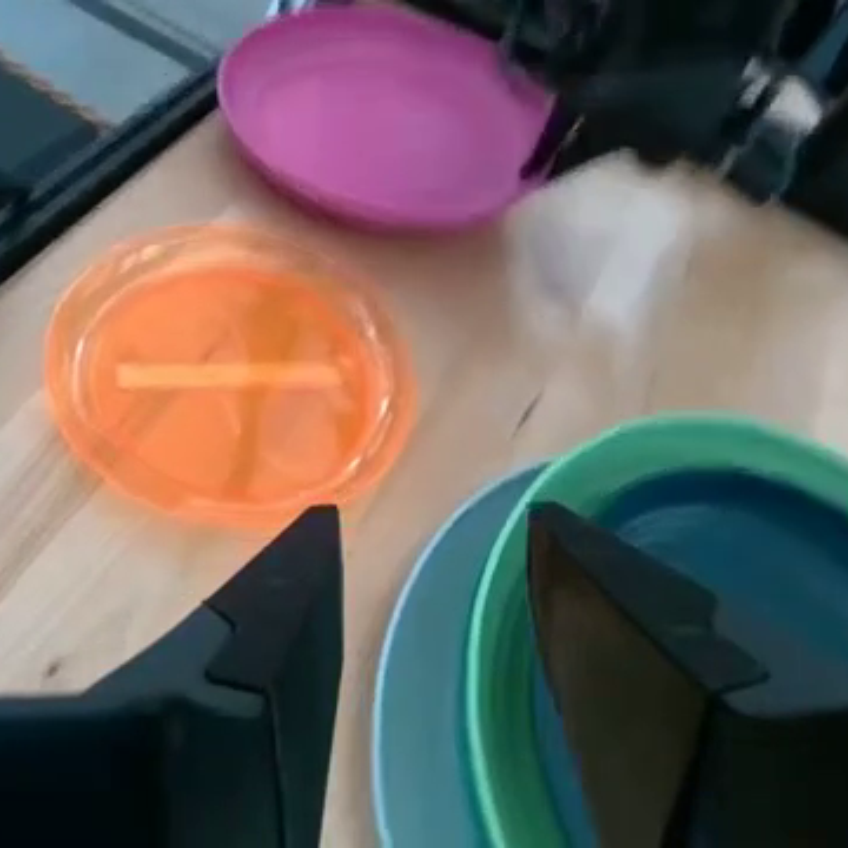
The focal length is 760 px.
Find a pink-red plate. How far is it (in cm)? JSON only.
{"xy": [385, 118], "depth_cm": 46.0}
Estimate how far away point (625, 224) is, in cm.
47.0
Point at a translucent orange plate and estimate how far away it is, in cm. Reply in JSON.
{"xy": [227, 363], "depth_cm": 33.4}
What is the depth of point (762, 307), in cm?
46.0
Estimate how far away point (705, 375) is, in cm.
41.2
